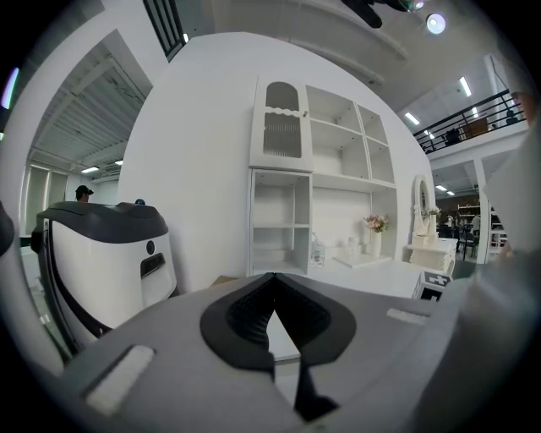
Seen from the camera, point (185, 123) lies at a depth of 28in.
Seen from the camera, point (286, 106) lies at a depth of 22in.
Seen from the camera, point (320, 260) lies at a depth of 26in.
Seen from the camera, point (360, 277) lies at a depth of 20in.
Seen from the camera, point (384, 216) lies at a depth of 30in.
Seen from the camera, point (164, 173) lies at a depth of 27in.
